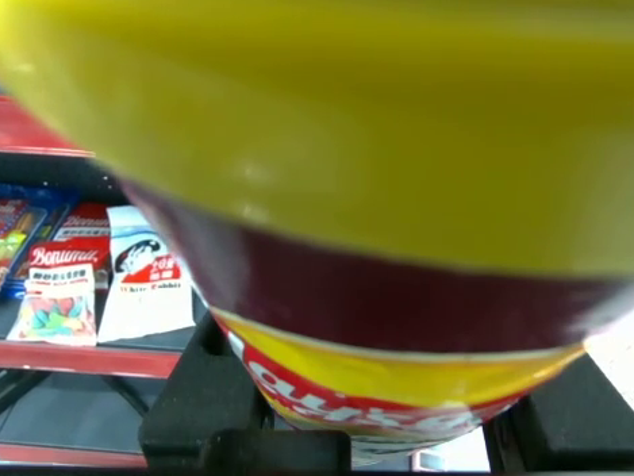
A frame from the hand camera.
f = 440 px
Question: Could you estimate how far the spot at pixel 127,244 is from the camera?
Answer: 70.2 centimetres.

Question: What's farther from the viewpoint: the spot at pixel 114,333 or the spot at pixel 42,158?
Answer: The spot at pixel 42,158.

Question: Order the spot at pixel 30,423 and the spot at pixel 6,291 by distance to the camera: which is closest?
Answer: The spot at pixel 6,291.

